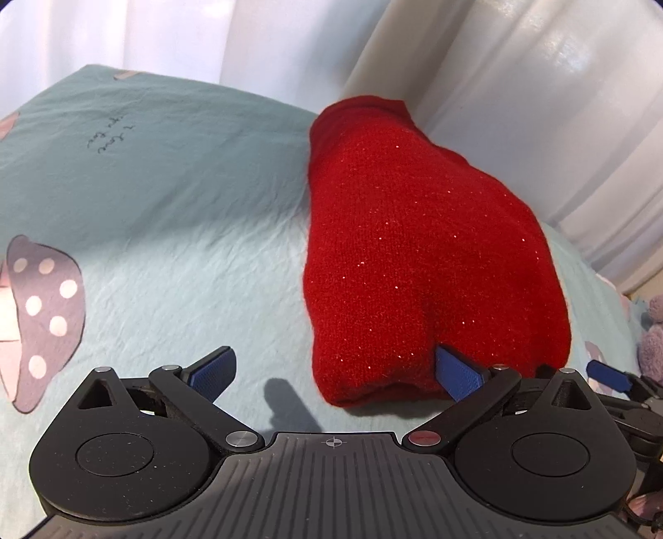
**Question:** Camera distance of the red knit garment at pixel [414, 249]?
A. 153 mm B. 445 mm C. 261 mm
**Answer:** A

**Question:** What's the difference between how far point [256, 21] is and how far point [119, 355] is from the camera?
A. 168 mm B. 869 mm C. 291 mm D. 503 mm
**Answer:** A

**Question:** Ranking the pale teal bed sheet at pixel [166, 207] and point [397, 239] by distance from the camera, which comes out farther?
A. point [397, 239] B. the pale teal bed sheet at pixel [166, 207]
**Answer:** B

